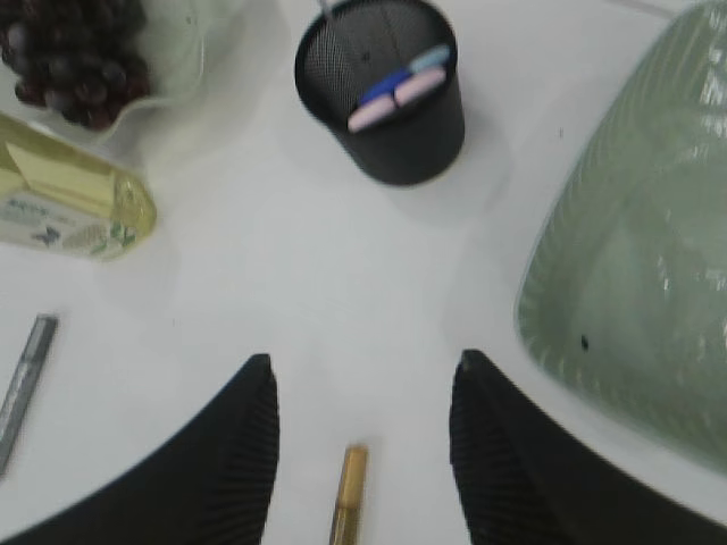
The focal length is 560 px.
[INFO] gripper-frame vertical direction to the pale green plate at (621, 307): down
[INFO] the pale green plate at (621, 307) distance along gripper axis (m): 0.177
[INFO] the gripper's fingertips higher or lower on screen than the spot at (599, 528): higher
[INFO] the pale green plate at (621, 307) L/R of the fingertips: right
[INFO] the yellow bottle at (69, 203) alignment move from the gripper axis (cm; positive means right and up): (-16.4, -3.6)
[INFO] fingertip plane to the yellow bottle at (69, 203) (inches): 8.3
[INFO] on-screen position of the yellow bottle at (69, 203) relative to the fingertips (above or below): above
